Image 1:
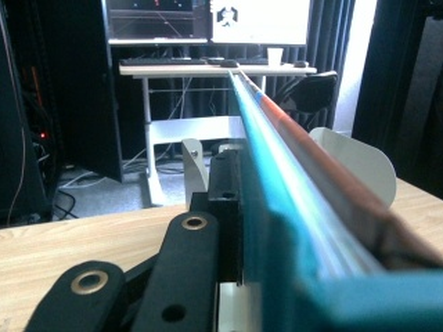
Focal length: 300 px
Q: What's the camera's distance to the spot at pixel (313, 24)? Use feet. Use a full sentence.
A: The spot at pixel (313, 24) has a depth from the camera of 7.0 feet.
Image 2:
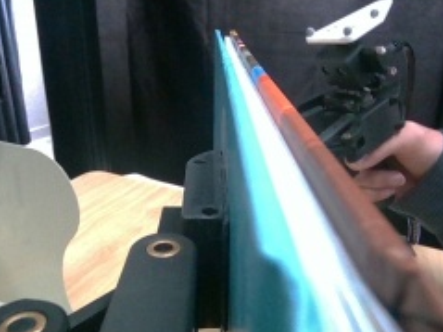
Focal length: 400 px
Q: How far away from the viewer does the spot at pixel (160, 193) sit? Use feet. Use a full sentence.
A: The depth at the spot at pixel (160, 193) is 2.0 feet.
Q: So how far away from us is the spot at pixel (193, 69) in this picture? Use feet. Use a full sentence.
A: Measured from the camera, the spot at pixel (193, 69) is 4.7 feet away.
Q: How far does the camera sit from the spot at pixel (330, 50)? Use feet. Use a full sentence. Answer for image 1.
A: The distance between the lens and the spot at pixel (330, 50) is 7.4 feet.
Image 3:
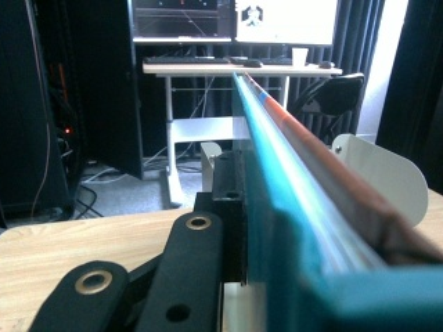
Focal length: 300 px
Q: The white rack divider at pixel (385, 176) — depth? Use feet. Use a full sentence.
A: The estimated depth of the white rack divider at pixel (385, 176) from the camera is 1.1 feet.
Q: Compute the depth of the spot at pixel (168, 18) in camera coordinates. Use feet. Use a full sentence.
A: From where the picture was taken, the spot at pixel (168, 18) is about 5.6 feet away.
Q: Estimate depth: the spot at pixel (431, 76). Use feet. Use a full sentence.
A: The camera sees the spot at pixel (431, 76) at a depth of 4.2 feet.
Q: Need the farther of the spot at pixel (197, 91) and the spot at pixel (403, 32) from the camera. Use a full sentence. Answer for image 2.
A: Of the pair the spot at pixel (197, 91) and the spot at pixel (403, 32), the one farther out is the spot at pixel (197, 91).
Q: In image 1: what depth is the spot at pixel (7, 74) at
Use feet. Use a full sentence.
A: From where the picture was taken, the spot at pixel (7, 74) is about 3.8 feet away.
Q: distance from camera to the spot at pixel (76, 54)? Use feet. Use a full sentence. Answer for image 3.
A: The estimated depth of the spot at pixel (76, 54) from the camera is 5.8 feet.
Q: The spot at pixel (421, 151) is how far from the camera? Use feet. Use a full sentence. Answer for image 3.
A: The spot at pixel (421, 151) is at a depth of 4.6 feet.
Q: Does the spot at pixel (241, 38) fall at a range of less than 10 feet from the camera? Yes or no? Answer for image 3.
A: yes
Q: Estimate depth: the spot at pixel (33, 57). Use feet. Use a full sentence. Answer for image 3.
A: Seen from the camera, the spot at pixel (33, 57) lies at a depth of 3.8 feet.
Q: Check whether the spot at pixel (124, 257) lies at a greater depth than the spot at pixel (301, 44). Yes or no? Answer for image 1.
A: no
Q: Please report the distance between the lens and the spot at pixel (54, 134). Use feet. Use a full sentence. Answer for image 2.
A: From the lens, the spot at pixel (54, 134) is about 5.1 feet away.
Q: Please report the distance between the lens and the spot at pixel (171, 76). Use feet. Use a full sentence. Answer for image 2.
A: The range from the camera to the spot at pixel (171, 76) is 4.8 feet.
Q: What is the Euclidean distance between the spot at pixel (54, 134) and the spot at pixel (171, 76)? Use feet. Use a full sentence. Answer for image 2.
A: The segment joining the spot at pixel (54, 134) and the spot at pixel (171, 76) has a length of 1.7 feet.
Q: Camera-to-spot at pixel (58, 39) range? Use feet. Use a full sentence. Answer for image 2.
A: Seen from the camera, the spot at pixel (58, 39) lies at a depth of 4.7 feet.
